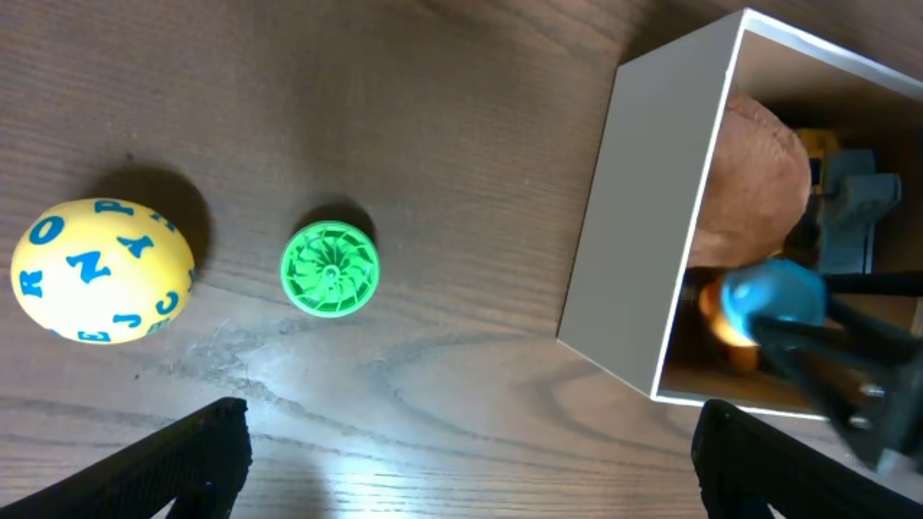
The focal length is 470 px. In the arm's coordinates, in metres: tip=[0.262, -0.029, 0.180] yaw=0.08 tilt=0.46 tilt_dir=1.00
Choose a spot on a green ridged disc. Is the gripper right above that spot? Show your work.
Green ridged disc: at (330, 270)
Where the gripper would land: (373, 294)
Offset right in the image ≈ -0.022 m
Offset up in the image ≈ 0.014 m
Image right, in the arm's axes = (cos(yaw), sin(yaw)) = (cos(0.08), sin(0.08)) = (0.997, 0.080)
Image up, in the arm's axes = (-sin(yaw), cos(yaw)) = (-0.080, 0.997)
Move = offset right * image right + offset up * image up = -0.022 * (0.997, 0.080) + 0.014 * (-0.080, 0.997) = (-0.023, 0.012) m
New position = tip + move = (0.262, -0.029) + (-0.023, 0.012) = (0.239, -0.017) m
Distance to move = sqrt((-0.023)^2 + 0.012^2) = 0.026 m
Lined up (within 0.02 m)? 0.026 >= 0.02, so no
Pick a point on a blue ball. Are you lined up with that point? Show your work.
Blue ball: at (770, 294)
Where the gripper would land: (373, 294)
Offset right in the image ≈ 0.205 m
Offset up in the image ≈ 0.002 m
Image right, in the arm's axes = (cos(yaw), sin(yaw)) = (cos(0.08), sin(0.08)) = (0.997, 0.080)
Image up, in the arm's axes = (-sin(yaw), cos(yaw)) = (-0.080, 0.997)
Move = offset right * image right + offset up * image up = 0.205 * (0.997, 0.080) + 0.002 * (-0.080, 0.997) = (0.204, 0.018) m
New position = tip + move = (0.262, -0.029) + (0.204, 0.018) = (0.466, -0.011) m
Distance to move = sqrt(0.204^2 + 0.018^2) = 0.205 m
Lined up (within 0.02 m)? 0.205 >= 0.02, so no
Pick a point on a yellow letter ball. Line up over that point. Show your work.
Yellow letter ball: at (100, 270)
Where the gripper would land: (373, 294)
Offset right in the image ≈ -0.112 m
Offset up in the image ≈ 0.020 m
Image right, in the arm's axes = (cos(yaw), sin(yaw)) = (cos(0.08), sin(0.08)) = (0.997, 0.080)
Image up, in the arm's axes = (-sin(yaw), cos(yaw)) = (-0.080, 0.997)
Move = offset right * image right + offset up * image up = -0.112 * (0.997, 0.080) + 0.020 * (-0.080, 0.997) = (-0.113, 0.011) m
New position = tip + move = (0.262, -0.029) + (-0.113, 0.011) = (0.149, -0.018) m
Distance to move = sqrt((-0.113)^2 + 0.011^2) = 0.114 m
Already lined up (within 0.02 m)? 0.114 >= 0.02, so no
